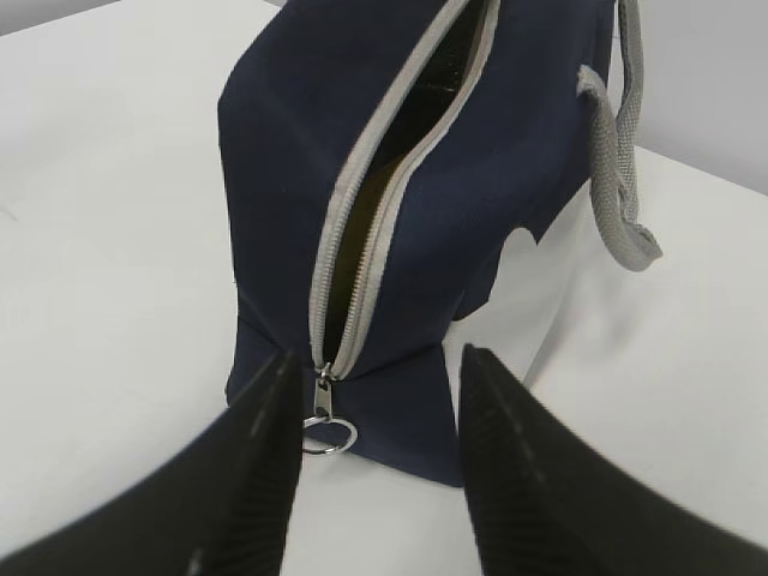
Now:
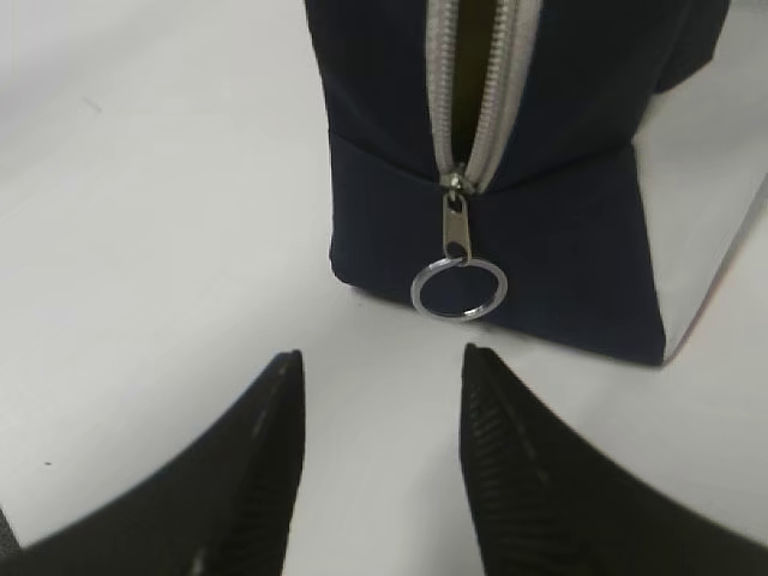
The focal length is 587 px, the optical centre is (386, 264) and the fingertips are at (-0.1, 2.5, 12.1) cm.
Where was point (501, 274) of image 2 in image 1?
[352, 427]
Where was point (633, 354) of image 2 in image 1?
[443, 478]
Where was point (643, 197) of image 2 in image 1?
[449, 377]
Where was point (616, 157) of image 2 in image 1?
[430, 354]
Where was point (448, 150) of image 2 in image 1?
[320, 350]
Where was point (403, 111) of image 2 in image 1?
[292, 324]
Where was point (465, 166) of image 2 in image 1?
[331, 364]
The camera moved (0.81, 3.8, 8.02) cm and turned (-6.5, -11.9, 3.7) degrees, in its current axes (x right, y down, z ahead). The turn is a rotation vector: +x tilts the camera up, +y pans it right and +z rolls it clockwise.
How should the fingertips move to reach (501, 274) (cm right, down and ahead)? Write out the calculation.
Same point in image 1: (352, 427)
Lens distortion: small
Without the rotation = (352, 427) rotated by (6.5, 11.9, -3.7) degrees = (482, 356)
Parallax in y = 356 - 274 = 82 px
Pixels from centre = 356 - 264 = 92 px
Depth = (focal length · move down - pixels from centre · move ahead) / parallax = (587 · 3.8 - 92 · 8.02) / 82 = (2230.6 - 737.84) / 82 = 1492.76 / 82 = 18.2 cm
Right of the camera = (x - centre x) · depth / focal length = (501 - 386) · 18.2 / 587 = 3.6 cm
Down from the camera = (y - centre y) · depth / focal length = (274 - 264) · 18.2 / 587 = 0.3 cm
Offset = (right, down, depth) - fingertips = (3.6, 0.3, 18.2) - (-0.1, 2.5, 12.1) = (3.7, -2.2, 6.1) cm
Is that point where the fingertips would close? no
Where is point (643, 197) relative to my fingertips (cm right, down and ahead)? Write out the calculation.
Same point in image 1: (449, 377)
Lens distortion: small
Without the rotation = (449, 377) rotated by (6.5, 11.9, -3.7) degrees = (580, 304)
Parallax in y = 304 - 197 = 107 px
Pixels from centre = 304 - 264 = 40 px
Depth = (focal length · move down - pixels from centre · move ahead) / parallax = (587 · 3.8 - 40 · 8.02) / 107 = (2230.6 - 320.8) / 107 = 1909.8 / 107 = 17.8 cm
Right of the camera = (x - centre x) · depth / focal length = (643 - 386) · 17.8 / 587 = 7.8 cm
Down from the camera = (y - centre y) · depth / focal length = (197 - 264) · 17.8 / 587 = -2.0 cm
Offset = (right, down, depth) - fingertips = (7.8, -2.0, 17.8) - (-0.1, 2.5, 12.1) = (7.9, -4.5, 5.7) cm
Is that point where the fingertips would close? no
